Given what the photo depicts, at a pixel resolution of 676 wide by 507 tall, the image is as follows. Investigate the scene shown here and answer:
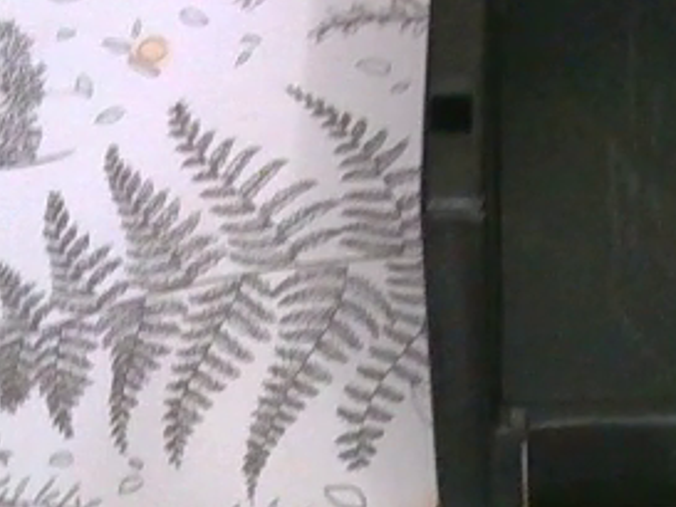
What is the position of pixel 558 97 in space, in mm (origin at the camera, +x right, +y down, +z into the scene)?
(54, -38, 234)

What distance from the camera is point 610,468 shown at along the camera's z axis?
15.8cm

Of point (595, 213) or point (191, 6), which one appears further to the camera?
point (191, 6)

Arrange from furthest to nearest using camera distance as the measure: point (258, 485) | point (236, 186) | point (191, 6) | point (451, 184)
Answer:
point (191, 6)
point (236, 186)
point (258, 485)
point (451, 184)

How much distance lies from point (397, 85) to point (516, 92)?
0.100 ft

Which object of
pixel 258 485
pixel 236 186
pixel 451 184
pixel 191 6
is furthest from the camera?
pixel 191 6

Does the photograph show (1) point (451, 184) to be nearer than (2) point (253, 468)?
Yes

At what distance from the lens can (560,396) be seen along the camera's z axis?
0.661 ft

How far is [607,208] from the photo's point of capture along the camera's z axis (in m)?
0.219

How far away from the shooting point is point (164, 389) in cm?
22.0

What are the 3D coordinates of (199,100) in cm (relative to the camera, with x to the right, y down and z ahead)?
(-3.4, -3.9, 25.3)

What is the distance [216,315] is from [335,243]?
0.104 ft

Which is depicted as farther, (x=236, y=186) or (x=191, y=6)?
(x=191, y=6)

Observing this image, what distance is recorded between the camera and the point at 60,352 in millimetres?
228

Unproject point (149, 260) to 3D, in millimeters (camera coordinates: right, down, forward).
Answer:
(-43, 2, 235)

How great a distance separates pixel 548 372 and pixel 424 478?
0.035 metres

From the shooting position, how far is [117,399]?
0.221 metres

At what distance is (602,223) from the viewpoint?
218 mm

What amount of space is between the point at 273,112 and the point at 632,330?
10.5 cm

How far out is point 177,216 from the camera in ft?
0.784

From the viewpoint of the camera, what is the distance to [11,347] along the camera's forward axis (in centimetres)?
23.0

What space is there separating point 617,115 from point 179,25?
11.7 centimetres

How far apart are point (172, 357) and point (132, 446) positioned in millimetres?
21
